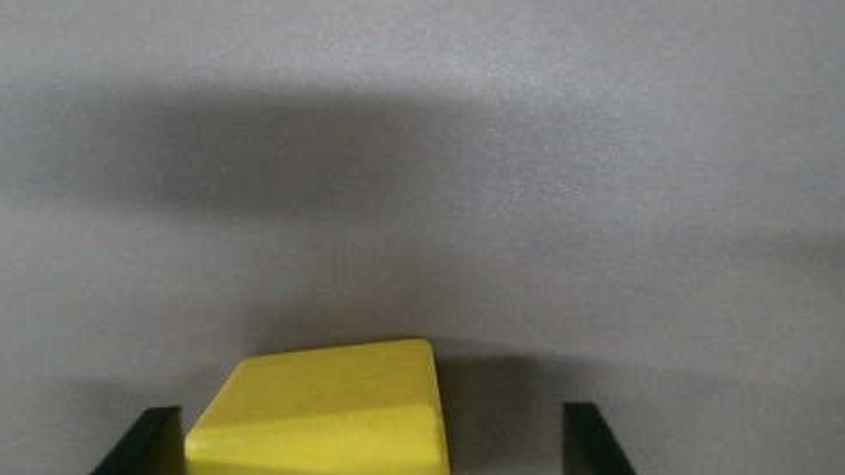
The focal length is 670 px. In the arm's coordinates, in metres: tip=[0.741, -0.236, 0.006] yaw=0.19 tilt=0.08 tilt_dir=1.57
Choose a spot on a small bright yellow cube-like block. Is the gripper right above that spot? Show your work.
Small bright yellow cube-like block: at (318, 453)
Going straight down, the gripper lands at: (373, 418)
Gap right in the picture ≈ -0.010 m
Gap up in the picture ≈ 0.007 m, ignoring height (the point only appears below the landing spot because of the viewpoint)
Picture right, in the arm's axes = (cos(yaw), sin(yaw)) = (cos(0.19), sin(0.19)) = (0.982, 0.189)
Picture up, in the arm's axes = (-sin(yaw), cos(yaw)) = (-0.189, 0.982)
Move = gap right × picture right + gap up × picture up = -0.010 × (0.982, 0.189) + 0.007 × (-0.189, 0.982) = (-0.011, 0.005) m
Goal = tip + move = (0.741, -0.236) + (-0.011, 0.005) = (0.730, -0.231) m
Distance to move = √((-0.011)² + 0.005²) = 0.012 m
Lined up (within 0.02 m)? 0.012 < 0.02, so yes
